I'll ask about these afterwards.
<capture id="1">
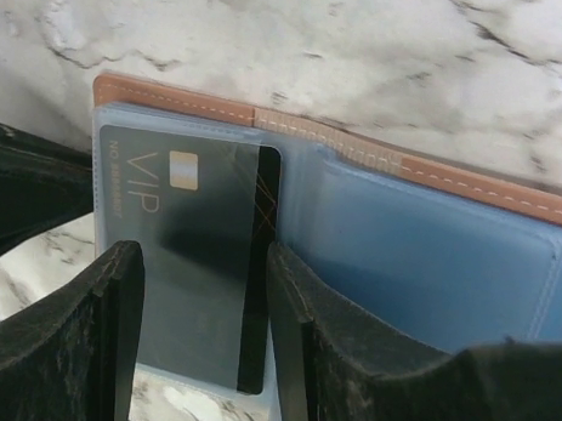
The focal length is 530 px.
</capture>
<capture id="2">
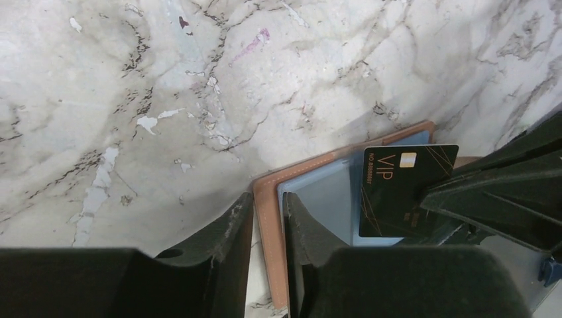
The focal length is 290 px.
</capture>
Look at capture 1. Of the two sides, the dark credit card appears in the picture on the left.
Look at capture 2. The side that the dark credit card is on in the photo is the right.
